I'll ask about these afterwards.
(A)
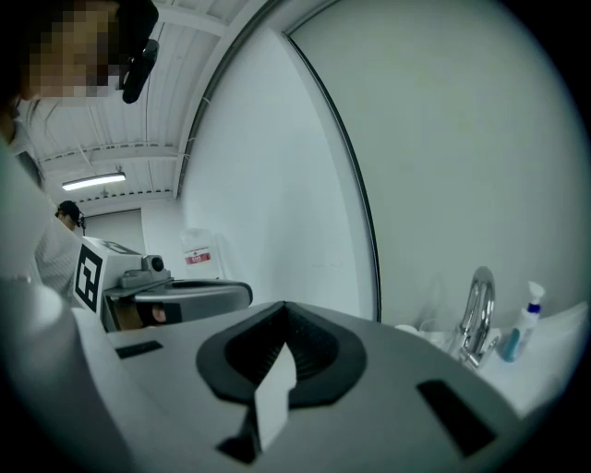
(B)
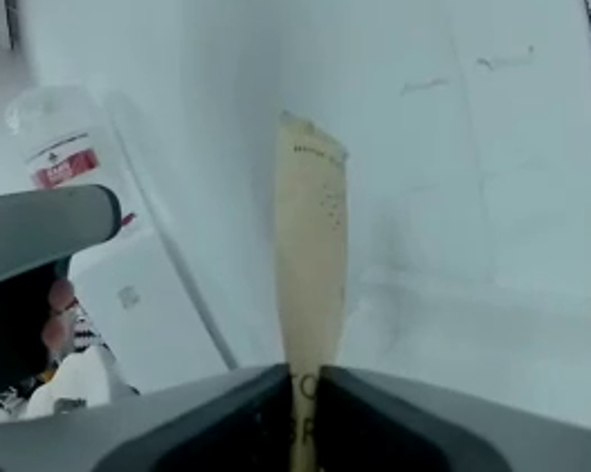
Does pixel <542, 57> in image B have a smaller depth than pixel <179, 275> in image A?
Yes
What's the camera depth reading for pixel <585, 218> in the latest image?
198 mm
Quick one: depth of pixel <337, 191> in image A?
359 mm
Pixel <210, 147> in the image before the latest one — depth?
1034 mm
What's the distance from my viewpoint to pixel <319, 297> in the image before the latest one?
453 mm
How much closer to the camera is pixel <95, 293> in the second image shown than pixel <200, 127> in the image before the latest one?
461 mm
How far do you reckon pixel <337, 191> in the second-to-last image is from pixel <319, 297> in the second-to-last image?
348 mm
